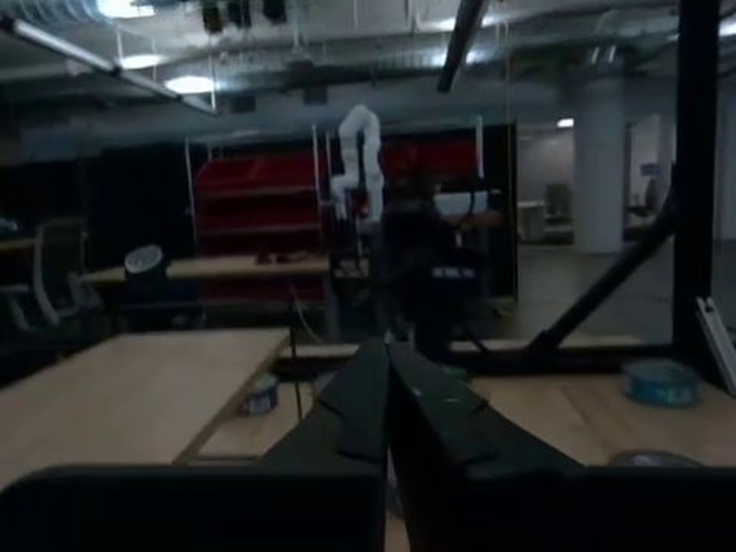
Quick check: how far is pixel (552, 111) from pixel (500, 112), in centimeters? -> 42.8 centimeters.
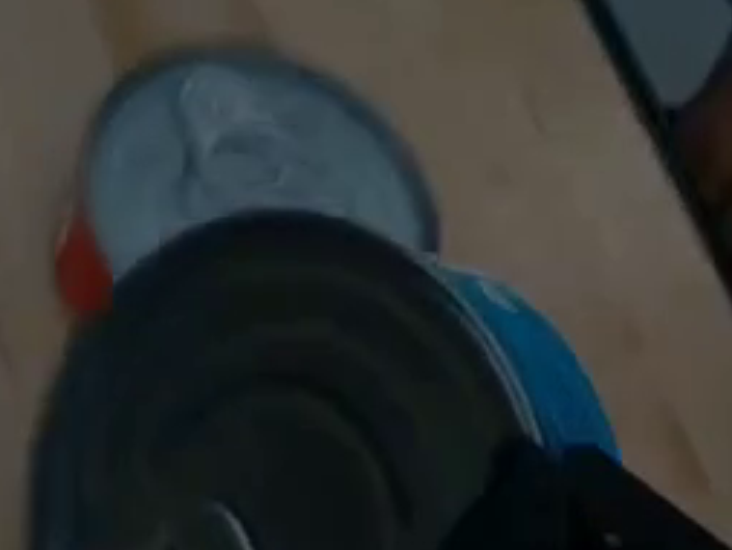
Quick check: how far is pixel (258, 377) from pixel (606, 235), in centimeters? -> 21.0 centimeters.
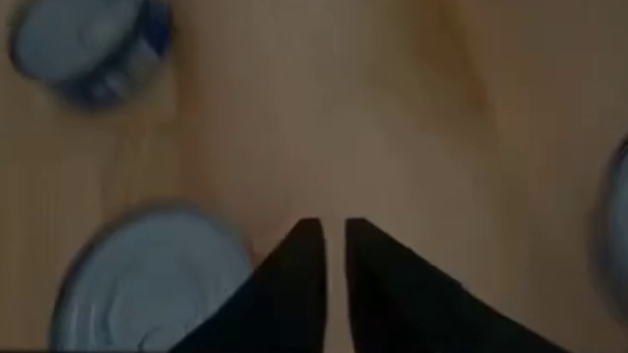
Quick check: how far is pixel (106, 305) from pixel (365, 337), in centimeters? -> 15.3 centimeters.
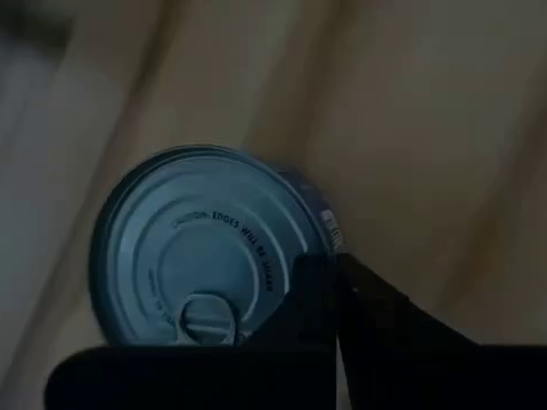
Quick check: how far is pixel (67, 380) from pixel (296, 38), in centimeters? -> 14.5 centimeters.
